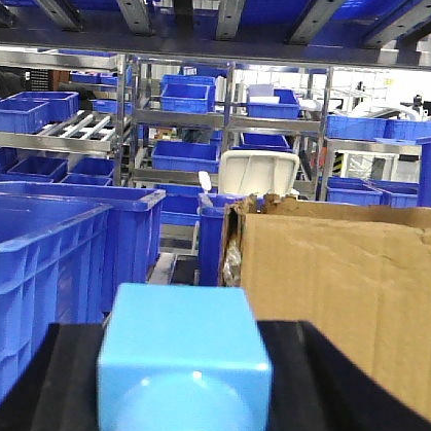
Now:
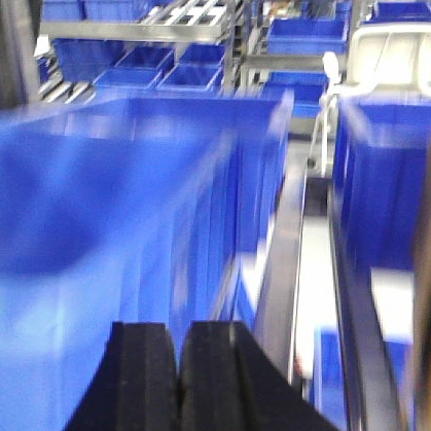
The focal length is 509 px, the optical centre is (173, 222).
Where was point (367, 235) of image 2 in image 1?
hidden
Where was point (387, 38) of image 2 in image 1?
[248, 159]
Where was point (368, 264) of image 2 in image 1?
hidden
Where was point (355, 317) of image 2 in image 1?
hidden
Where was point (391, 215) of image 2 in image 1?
hidden
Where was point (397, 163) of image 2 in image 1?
hidden
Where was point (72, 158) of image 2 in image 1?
out of view
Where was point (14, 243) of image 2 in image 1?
out of view
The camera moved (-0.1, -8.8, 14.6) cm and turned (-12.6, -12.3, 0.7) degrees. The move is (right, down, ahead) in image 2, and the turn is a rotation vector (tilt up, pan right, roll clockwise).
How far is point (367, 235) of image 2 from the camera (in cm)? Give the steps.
Same point in image 1: hidden, so can't triangulate
Depth ≈ 58.5 cm
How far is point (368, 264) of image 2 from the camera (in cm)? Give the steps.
Same point in image 1: hidden, so can't triangulate
Depth ≈ 59.5 cm
